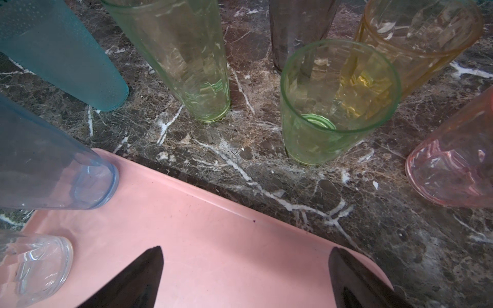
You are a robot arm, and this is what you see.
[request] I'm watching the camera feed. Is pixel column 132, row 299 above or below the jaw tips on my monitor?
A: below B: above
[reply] A
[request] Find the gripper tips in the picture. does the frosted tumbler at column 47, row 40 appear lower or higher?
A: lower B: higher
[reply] B
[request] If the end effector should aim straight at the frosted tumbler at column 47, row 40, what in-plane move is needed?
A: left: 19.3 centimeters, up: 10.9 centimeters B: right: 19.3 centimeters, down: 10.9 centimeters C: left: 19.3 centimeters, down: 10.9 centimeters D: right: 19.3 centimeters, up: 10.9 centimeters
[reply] A
